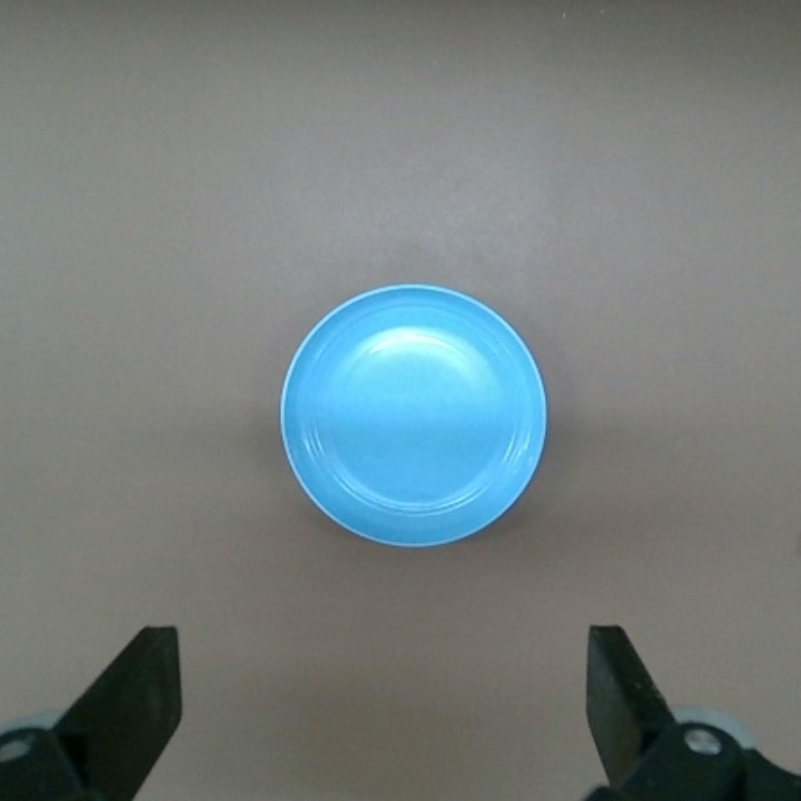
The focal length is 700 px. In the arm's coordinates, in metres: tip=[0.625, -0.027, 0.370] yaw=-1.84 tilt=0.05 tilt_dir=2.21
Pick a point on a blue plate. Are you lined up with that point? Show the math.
Blue plate: pixel (413, 415)
Going straight down, the gripper lands at: (430, 399)
Error right in the picture: about -0.013 m
Error up in the picture: about -0.012 m
Picture right, in the arm's axes = (cos(yaw), sin(yaw)) = (cos(-1.84), sin(-1.84)) = (-0.266, -0.964)
Picture up, in the arm's axes = (-sin(yaw), cos(yaw)) = (0.964, -0.266)
Move = error right * picture right + error up * picture up = -0.013 * (-0.266, -0.964) + (-0.012) * (0.964, -0.266) = (-0.008, 0.016) m
Goal = tip + move = (0.625, -0.027) + (-0.008, 0.016) = (0.617, -0.011) m
Length of the move = sqrt((-0.008)^2 + 0.016^2) = 0.018 m
Lined up (within 0.02 m)? 0.018 < 0.02, so yes
